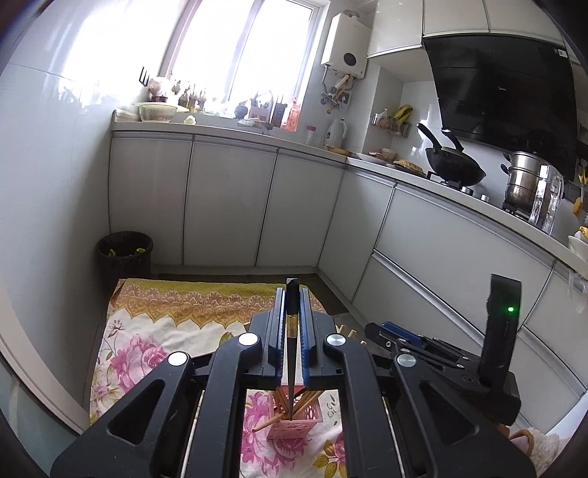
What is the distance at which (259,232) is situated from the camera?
118.4 centimetres

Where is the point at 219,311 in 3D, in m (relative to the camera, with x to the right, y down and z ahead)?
(-0.194, 0.186, 0.550)

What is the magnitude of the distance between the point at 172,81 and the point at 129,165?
829 mm

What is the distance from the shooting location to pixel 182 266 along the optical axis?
108.2 centimetres

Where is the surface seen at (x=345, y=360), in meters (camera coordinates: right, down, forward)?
(0.017, 0.041, 0.069)

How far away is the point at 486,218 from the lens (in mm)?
529

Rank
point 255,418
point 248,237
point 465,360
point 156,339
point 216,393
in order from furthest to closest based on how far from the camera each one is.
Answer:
1. point 248,237
2. point 156,339
3. point 255,418
4. point 465,360
5. point 216,393

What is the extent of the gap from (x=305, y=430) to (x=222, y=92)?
1809mm

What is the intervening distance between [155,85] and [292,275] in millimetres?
1551

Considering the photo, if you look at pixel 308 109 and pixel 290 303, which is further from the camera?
pixel 308 109

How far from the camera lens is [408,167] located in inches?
46.16

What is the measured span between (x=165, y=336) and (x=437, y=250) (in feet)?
2.88

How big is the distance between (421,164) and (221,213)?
1.30 metres

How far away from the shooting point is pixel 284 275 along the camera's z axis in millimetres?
1384

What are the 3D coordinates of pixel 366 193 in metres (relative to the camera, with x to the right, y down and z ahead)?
(0.357, -0.234, 1.064)

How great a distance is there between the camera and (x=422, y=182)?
2.454ft

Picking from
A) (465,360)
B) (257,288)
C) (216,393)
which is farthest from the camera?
(257,288)

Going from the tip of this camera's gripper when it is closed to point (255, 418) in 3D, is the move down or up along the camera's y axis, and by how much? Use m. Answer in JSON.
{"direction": "down", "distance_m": 0.291}

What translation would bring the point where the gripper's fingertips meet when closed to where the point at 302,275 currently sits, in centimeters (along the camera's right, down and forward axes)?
(5.2, 19.1, 131.5)

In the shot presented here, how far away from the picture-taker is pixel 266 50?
1279mm

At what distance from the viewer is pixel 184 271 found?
3.609 feet

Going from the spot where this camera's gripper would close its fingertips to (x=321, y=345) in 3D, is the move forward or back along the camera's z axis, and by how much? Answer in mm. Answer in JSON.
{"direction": "back", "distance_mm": 52}

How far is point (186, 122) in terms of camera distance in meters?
1.04

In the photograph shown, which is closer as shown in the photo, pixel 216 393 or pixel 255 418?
pixel 216 393

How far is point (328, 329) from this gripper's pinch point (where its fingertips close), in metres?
0.04

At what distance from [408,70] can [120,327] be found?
6.537 feet

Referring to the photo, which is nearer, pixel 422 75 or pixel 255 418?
pixel 255 418
